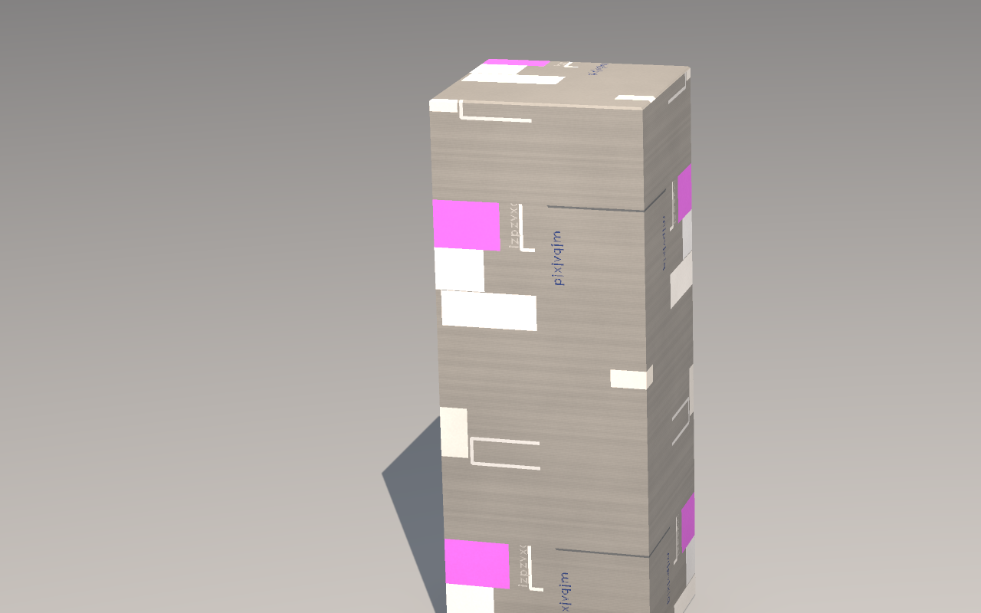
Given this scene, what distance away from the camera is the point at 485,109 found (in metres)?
1.072

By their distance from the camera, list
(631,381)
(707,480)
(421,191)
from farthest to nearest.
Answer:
(421,191)
(707,480)
(631,381)

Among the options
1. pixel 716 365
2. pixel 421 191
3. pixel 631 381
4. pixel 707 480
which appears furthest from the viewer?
pixel 421 191

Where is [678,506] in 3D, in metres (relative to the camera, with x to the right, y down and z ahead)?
(0.070, 0.074, 1.141)

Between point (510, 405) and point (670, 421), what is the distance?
0.206 ft

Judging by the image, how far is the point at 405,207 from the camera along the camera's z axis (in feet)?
5.747

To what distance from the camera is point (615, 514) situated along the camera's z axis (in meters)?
1.101

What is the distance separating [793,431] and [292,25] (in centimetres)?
98.9

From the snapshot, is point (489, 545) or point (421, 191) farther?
point (421, 191)

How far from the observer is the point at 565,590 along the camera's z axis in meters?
1.115

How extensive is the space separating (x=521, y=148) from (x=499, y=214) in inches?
1.03

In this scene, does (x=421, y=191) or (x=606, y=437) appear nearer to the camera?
(x=606, y=437)

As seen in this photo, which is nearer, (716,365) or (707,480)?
(707,480)

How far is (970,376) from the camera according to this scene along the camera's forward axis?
1.425 meters

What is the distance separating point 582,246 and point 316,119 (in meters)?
0.914

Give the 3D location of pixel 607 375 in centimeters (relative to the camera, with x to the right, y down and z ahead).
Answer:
(4.1, 2.4, 108.6)

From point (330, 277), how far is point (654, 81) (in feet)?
1.787

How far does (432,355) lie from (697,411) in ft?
0.505

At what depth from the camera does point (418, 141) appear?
1906mm

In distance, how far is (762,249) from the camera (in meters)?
1.645

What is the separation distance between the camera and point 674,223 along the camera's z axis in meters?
1.109

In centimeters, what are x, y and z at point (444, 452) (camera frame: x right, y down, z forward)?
(-1.7, 5.3, 111.4)

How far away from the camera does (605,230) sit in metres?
1.071
